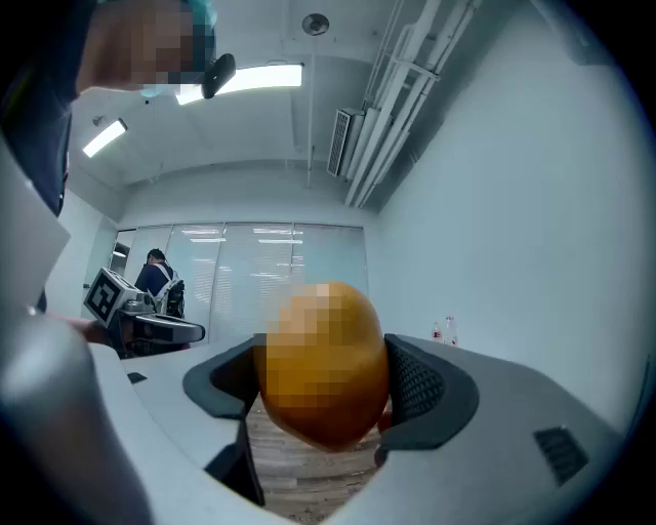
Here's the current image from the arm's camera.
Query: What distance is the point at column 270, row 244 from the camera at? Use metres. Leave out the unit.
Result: 2.20
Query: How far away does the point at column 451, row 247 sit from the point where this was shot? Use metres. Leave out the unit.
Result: 1.08
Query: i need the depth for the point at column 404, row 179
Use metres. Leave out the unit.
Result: 1.77
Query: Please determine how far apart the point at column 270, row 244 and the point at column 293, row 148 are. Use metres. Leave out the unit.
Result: 1.59
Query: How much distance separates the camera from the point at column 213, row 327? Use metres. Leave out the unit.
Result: 1.75
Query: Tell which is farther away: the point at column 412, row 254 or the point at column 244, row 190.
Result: point at column 244, row 190
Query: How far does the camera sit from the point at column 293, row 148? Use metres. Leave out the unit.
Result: 2.13
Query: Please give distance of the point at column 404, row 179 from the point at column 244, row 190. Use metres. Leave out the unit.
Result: 2.55
